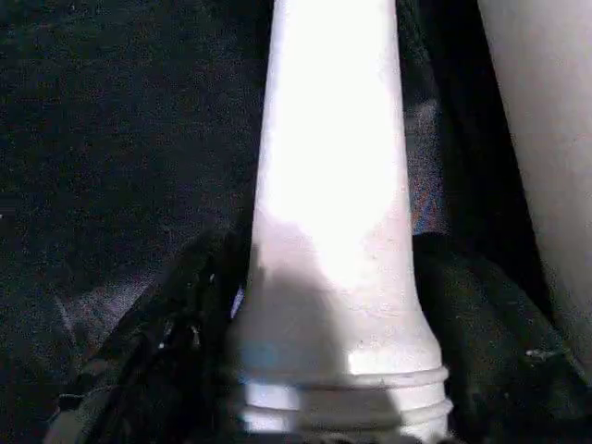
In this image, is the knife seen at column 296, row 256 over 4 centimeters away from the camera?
I don't see any knife in this image.
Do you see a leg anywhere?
yes
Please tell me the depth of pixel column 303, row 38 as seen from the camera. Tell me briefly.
Relative to the camera, pixel column 303, row 38 sits at a depth of 10.0 centimeters.
